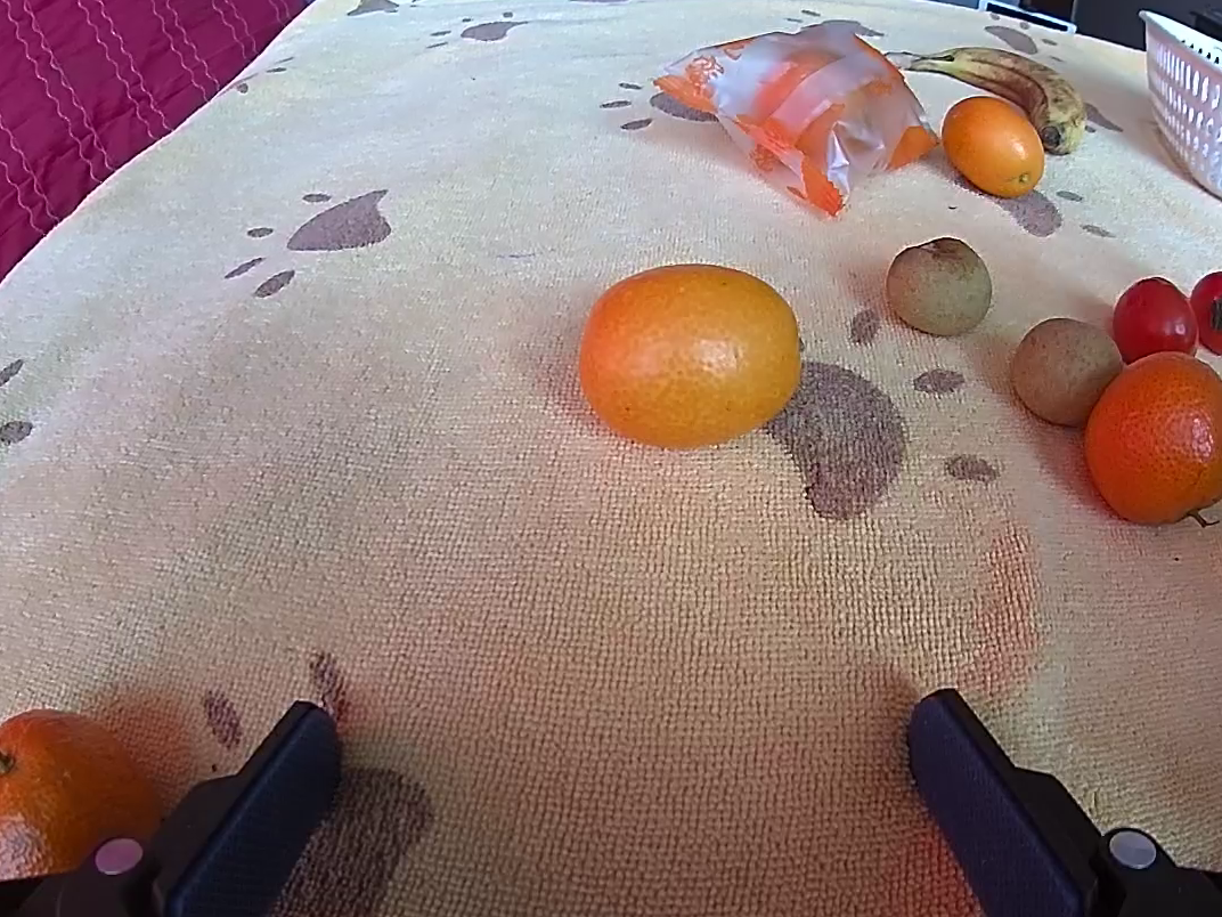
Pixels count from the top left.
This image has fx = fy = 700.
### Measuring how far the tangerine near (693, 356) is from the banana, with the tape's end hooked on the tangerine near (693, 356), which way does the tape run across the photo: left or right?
right

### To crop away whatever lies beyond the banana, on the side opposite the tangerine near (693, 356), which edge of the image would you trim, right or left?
right

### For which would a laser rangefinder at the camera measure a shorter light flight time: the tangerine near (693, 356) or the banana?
the tangerine

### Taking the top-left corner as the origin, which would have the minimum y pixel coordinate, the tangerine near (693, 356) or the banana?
the banana

